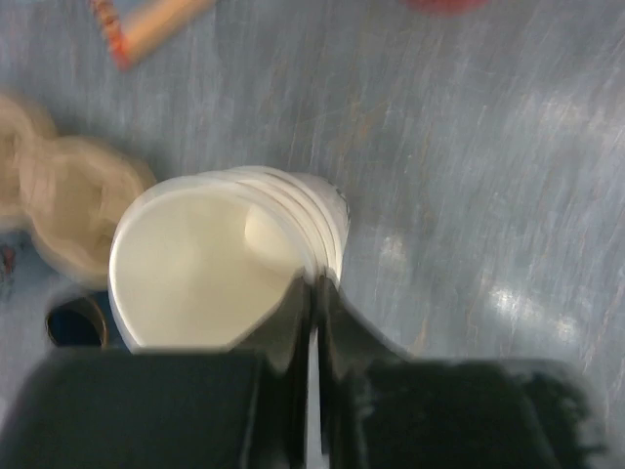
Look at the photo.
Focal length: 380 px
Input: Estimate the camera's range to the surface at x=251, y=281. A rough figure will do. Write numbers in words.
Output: Twenty centimetres.
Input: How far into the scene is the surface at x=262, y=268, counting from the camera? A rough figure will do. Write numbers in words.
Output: Twenty-one centimetres.
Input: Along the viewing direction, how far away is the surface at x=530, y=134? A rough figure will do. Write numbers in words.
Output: Twenty-seven centimetres.
